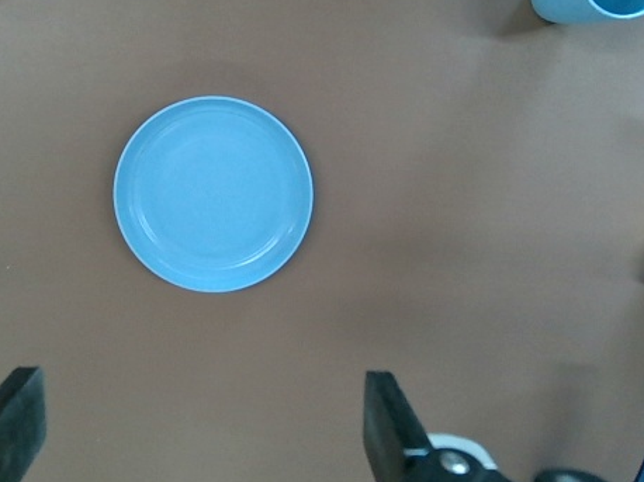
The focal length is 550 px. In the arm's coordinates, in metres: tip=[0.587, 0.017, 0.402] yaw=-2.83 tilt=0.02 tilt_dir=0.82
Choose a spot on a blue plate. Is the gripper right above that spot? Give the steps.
Blue plate: at (211, 183)
Spot straight below the gripper: (237, 195)
Error right in the image ≈ -0.025 m
Error up in the image ≈ 0.012 m
Image right, in the arm's axes = (cos(yaw), sin(yaw)) = (cos(-2.83), sin(-2.83)) = (-0.952, -0.307)
Image up, in the arm's axes = (-sin(yaw), cos(yaw)) = (0.307, -0.952)
Move = error right × image right + error up × image up = -0.025 × (-0.952, -0.307) + 0.012 × (0.307, -0.952) = (0.027, -0.004) m
Target = tip + move = (0.587, 0.017) + (0.027, -0.004) = (0.614, 0.013) m
Length of the move = √(0.027² + (-0.004)²) = 0.027 m
Lined up (within 0.02 m)? 0.027 ≥ 0.02, so no
